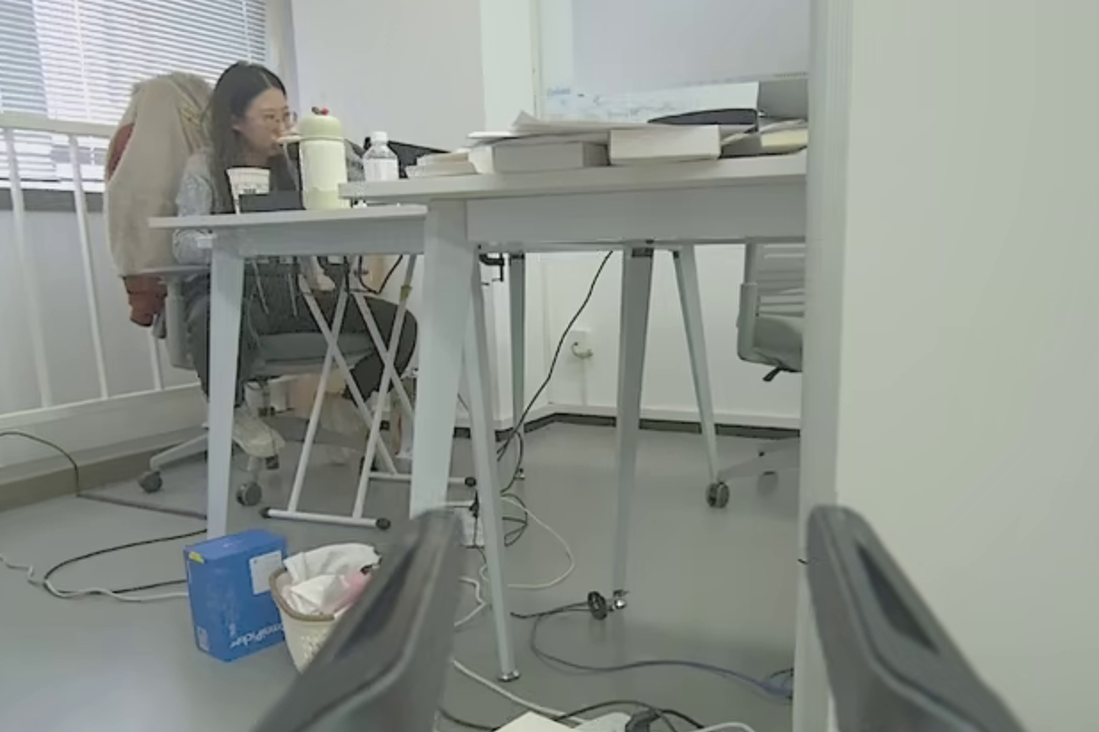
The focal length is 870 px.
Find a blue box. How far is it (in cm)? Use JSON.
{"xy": [228, 561], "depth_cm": 149.8}
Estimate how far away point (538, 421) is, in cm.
334.1
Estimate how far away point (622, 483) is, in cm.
155.2
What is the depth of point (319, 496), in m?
2.438
